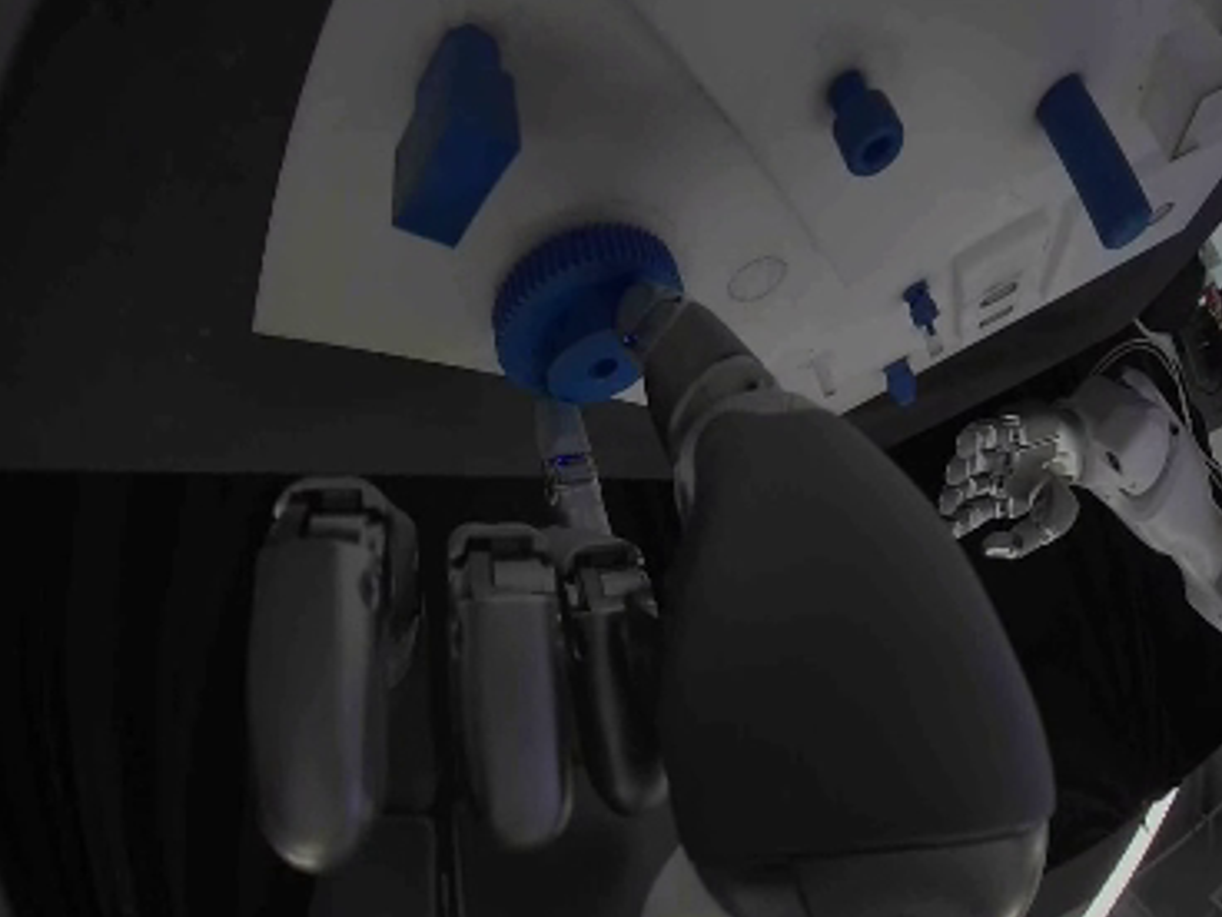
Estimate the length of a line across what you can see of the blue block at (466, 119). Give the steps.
Actual size ~ 3.2 cm
Edges: (428, 241), (493, 35)
Apparent size = sqrt((493 - 428)**2 + (241 - 35)**2) = 216 px
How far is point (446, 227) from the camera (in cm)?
6.5
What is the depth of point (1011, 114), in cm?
9.9
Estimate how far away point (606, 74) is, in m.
0.079
